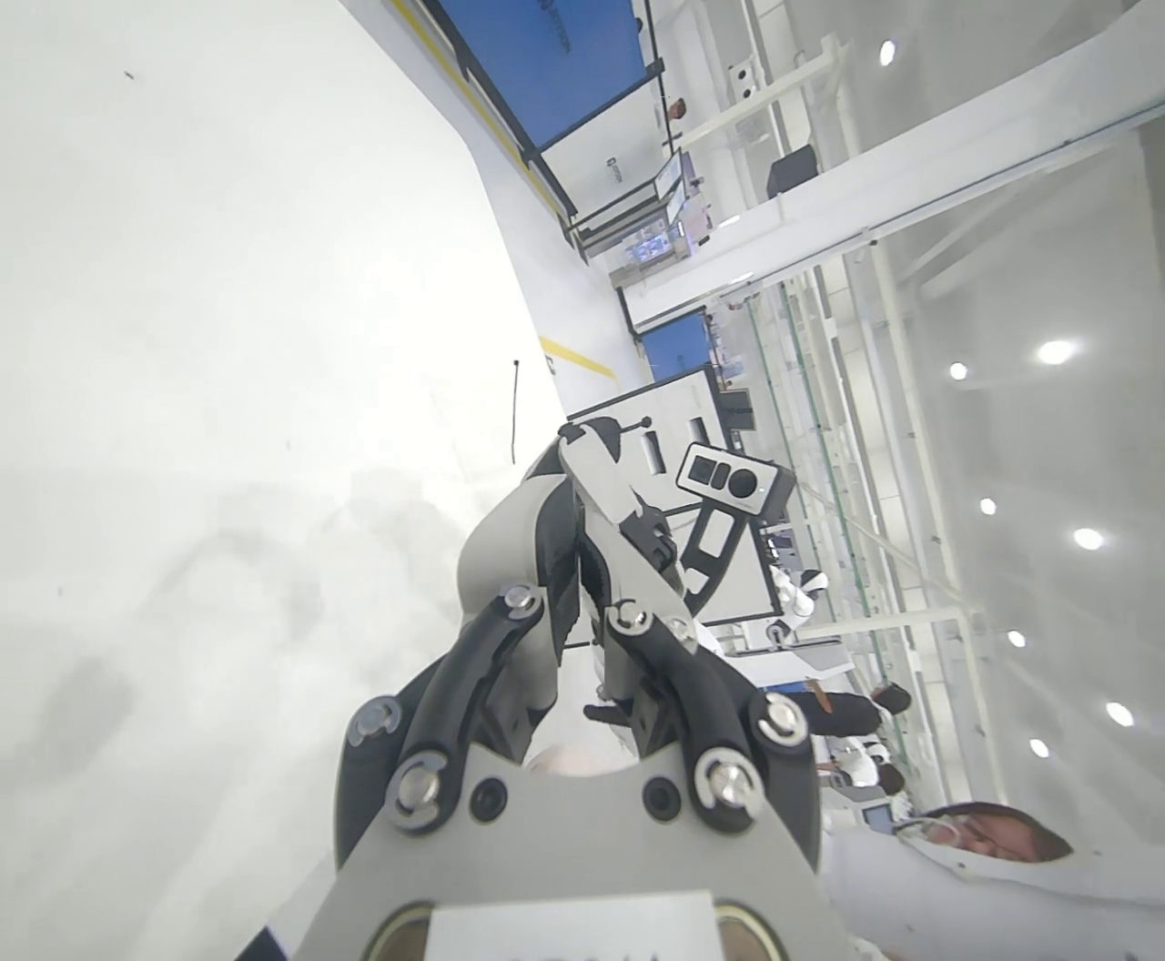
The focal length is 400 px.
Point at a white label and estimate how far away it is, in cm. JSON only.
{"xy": [644, 925], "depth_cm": 4.7}
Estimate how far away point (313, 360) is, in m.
0.236
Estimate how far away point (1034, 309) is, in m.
2.567
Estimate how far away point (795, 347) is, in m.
3.748
